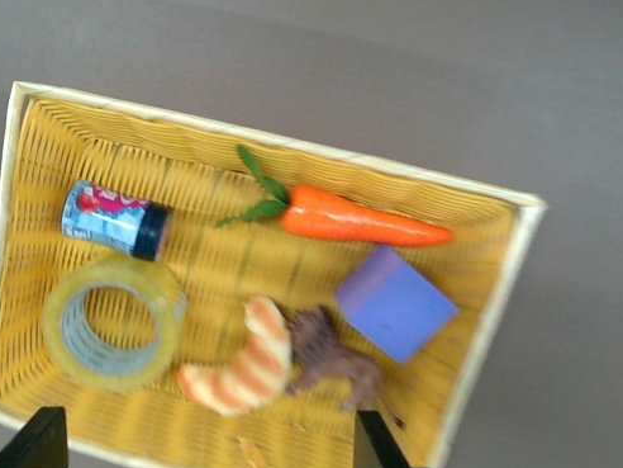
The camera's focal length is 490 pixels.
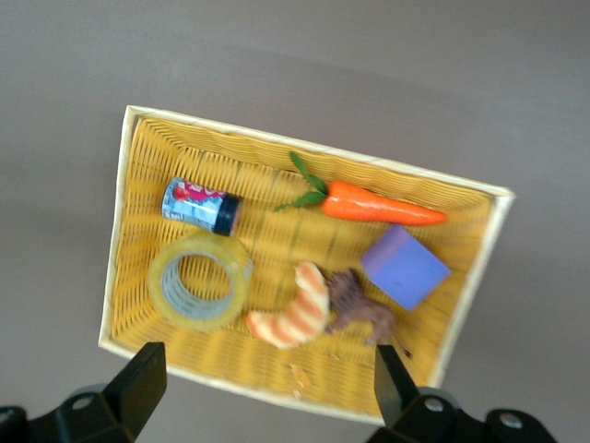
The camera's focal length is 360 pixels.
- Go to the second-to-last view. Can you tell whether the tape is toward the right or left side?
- left
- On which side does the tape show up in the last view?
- left
